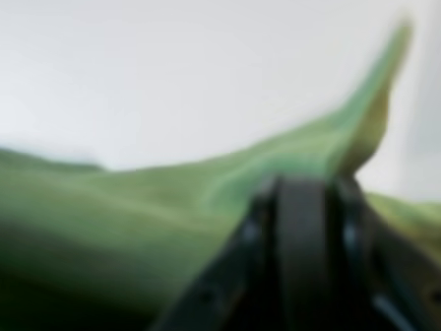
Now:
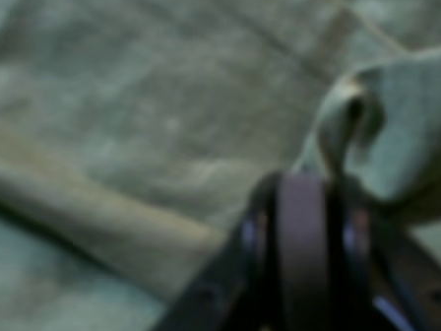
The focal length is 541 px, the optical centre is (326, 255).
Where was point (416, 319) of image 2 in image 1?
on the gripper
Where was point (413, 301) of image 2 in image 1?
on the gripper
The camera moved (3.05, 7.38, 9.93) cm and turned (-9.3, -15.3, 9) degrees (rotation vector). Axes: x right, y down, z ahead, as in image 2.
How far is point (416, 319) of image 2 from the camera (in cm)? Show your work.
In image 1: it moves with the camera, so can't triangulate
Depth ≈ 7.8 cm
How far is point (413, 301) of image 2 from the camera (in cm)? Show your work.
In image 1: it moves with the camera, so can't triangulate
Depth ≈ 8.0 cm
